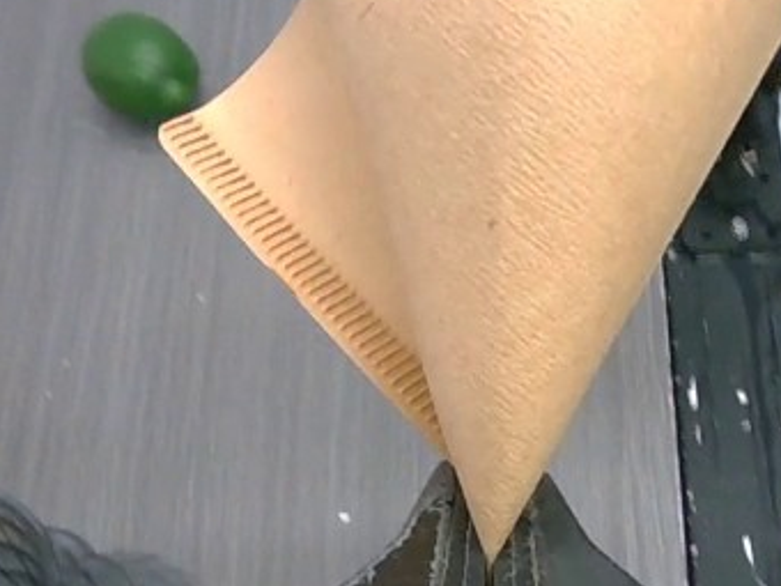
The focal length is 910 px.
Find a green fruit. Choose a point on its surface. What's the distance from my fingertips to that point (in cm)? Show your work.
Where the fingertips would meet: pixel (493, 485), depth ≈ 14.9 cm
Green fruit: pixel (141, 70), depth ≈ 57.2 cm
Forward = object depth - fingertip depth = 57.2 - 14.9 = 42.3 cm
Right of the fingertips ≈ -23.5 cm
Down from the fingertips ≈ -21.2 cm
Total distance = √(forward² + right² + down²) = √(42.3² + (-23.5)² + (-21.2)²) = 52.8 cm
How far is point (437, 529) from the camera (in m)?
0.109
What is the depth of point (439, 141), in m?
0.092
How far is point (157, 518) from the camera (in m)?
0.517
